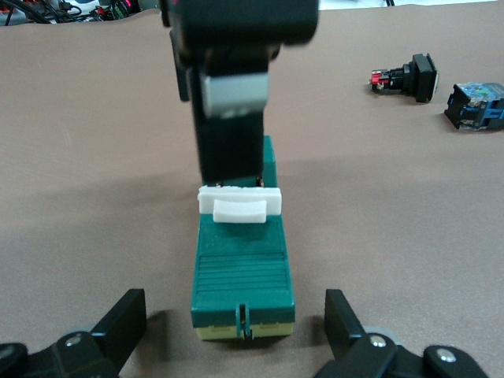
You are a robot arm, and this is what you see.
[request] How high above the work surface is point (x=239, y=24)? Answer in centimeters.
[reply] 12.6
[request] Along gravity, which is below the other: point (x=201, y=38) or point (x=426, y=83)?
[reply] point (x=426, y=83)
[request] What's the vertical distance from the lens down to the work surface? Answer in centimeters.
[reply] 14.8
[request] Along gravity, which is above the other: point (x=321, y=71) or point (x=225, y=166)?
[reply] point (x=225, y=166)
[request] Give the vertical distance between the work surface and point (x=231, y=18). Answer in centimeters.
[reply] 12.7
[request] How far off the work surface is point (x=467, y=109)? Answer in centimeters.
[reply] 1.9
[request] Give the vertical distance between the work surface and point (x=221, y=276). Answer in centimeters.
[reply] 3.1
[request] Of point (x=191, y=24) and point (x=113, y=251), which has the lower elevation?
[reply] point (x=113, y=251)
